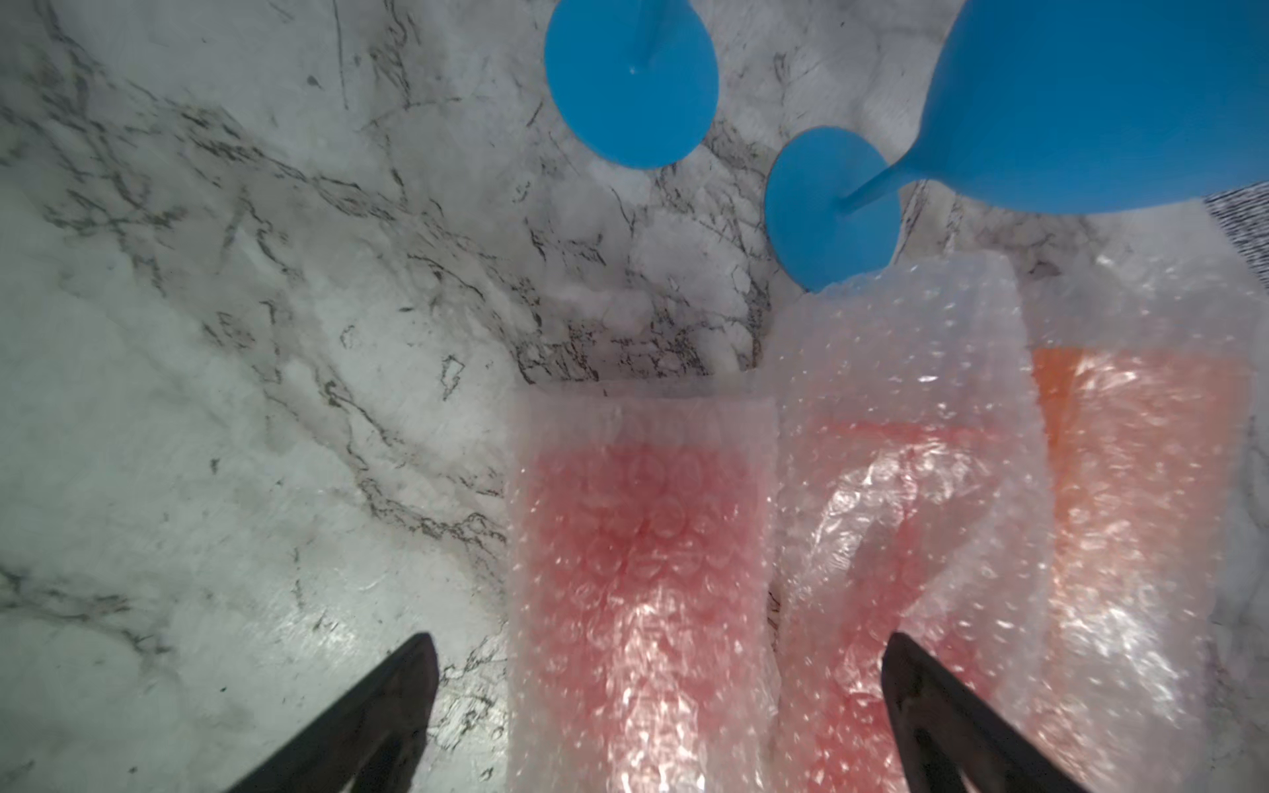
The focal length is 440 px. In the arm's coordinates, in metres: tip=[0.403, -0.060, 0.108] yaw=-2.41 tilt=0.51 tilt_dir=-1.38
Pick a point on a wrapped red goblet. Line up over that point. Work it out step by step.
Wrapped red goblet: at (639, 548)
Spot straight below the gripper: (630, 616)
Gap right in the image ≈ 0.002 m
Gap up in the image ≈ 0.016 m
Image right, in the arm's axes = (cos(yaw), sin(yaw)) = (cos(-2.41), sin(-2.41)) = (-0.744, -0.668)
Image up, in the arm's axes = (-sin(yaw), cos(yaw)) = (0.668, -0.744)
Move = gap right × image right + gap up × image up = 0.002 × (-0.744, -0.668) + 0.016 × (0.668, -0.744) = (0.009, -0.013) m
New position = tip + move = (0.403, -0.060) + (0.009, -0.013) = (0.412, -0.073) m
Length of the move = √(0.009² + (-0.013)²) = 0.016 m
Already lined up (within 0.02 m)? 0.016 < 0.02, so yes
